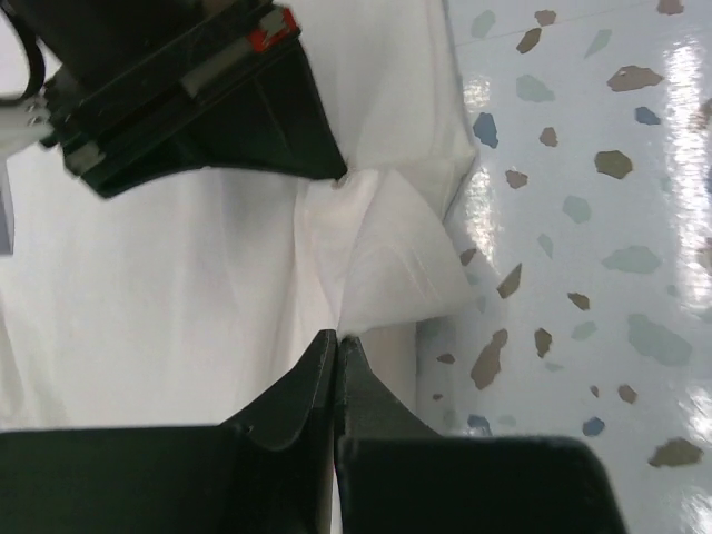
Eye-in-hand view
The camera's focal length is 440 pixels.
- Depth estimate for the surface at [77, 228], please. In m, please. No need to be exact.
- 0.34 metres
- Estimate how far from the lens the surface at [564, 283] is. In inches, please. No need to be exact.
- 8 inches
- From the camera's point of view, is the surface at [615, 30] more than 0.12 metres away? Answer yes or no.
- yes
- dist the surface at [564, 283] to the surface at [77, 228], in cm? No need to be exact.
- 36 centimetres
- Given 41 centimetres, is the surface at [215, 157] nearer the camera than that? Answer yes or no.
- yes
